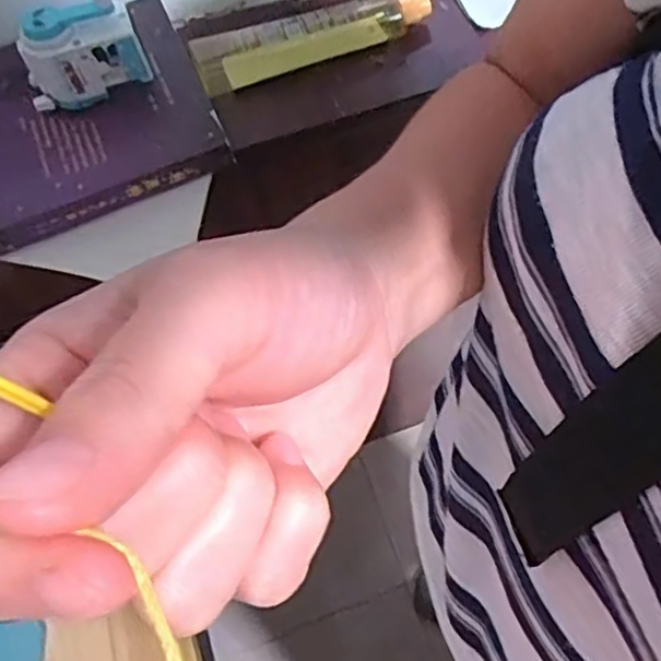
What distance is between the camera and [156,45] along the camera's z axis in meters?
0.585

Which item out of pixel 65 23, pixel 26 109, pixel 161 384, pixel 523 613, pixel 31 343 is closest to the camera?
pixel 161 384

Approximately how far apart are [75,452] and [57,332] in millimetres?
50

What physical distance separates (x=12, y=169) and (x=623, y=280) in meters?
0.481

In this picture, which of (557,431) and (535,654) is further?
(535,654)

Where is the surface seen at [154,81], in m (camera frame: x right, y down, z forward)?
(-0.133, -0.191, 0.556)

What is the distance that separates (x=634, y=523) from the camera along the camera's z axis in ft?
0.687

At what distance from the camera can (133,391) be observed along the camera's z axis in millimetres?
125

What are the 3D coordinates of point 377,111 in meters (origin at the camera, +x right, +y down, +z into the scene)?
(0.039, -0.178, 0.574)

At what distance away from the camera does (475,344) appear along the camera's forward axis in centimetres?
29.8

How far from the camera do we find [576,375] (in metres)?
0.218

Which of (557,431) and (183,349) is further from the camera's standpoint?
(557,431)

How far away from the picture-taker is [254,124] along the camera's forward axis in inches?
22.35

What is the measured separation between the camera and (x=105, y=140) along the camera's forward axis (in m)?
0.542

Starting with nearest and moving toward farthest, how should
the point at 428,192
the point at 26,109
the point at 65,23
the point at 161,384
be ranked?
the point at 161,384, the point at 428,192, the point at 65,23, the point at 26,109

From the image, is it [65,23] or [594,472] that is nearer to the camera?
[594,472]

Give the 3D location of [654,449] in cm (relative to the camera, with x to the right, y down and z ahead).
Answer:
(9.3, 3.4, 19.9)

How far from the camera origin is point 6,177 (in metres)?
0.544

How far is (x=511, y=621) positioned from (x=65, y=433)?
0.268 metres

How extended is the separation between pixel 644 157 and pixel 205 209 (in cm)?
42.0

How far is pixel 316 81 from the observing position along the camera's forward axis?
59.0 centimetres

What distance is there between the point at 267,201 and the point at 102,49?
0.523ft
